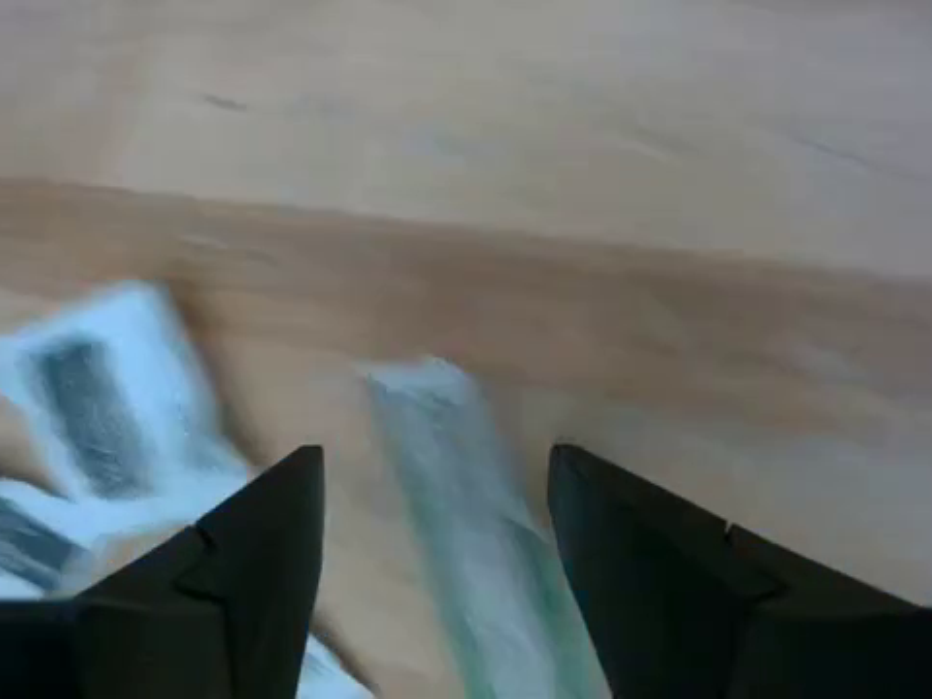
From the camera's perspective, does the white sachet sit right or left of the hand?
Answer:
left
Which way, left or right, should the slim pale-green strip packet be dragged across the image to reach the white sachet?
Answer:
left
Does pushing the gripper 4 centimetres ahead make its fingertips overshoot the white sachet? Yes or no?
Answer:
yes
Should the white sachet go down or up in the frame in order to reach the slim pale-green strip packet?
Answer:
down
